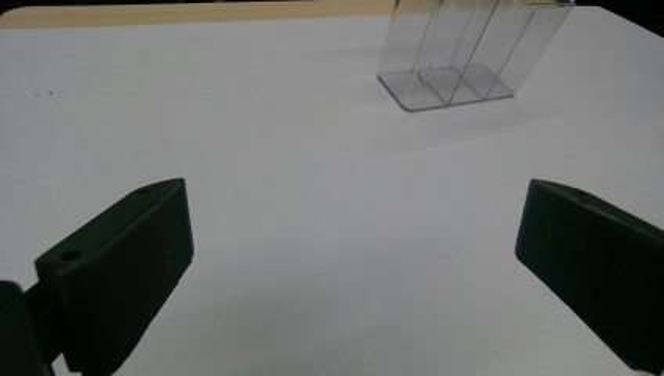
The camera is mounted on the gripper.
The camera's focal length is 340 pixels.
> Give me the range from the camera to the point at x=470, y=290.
18.3 centimetres
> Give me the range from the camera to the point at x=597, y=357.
16.8 centimetres
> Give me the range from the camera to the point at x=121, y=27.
31.7 centimetres
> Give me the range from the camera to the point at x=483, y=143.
26.1 centimetres
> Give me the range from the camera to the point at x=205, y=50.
30.8 centimetres
